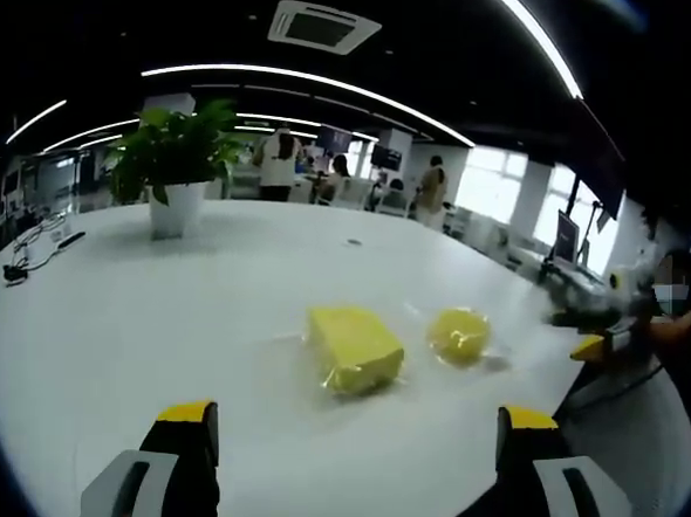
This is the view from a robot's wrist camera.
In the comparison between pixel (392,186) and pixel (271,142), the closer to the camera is pixel (271,142).
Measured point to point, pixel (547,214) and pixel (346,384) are 511.9 centimeters apart.
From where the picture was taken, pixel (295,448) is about 14.1 centimeters away.
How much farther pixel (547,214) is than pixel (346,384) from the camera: 330.2 centimeters.
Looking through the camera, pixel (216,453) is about 6.8 centimeters away.
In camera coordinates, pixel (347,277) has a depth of 45.6 centimeters.
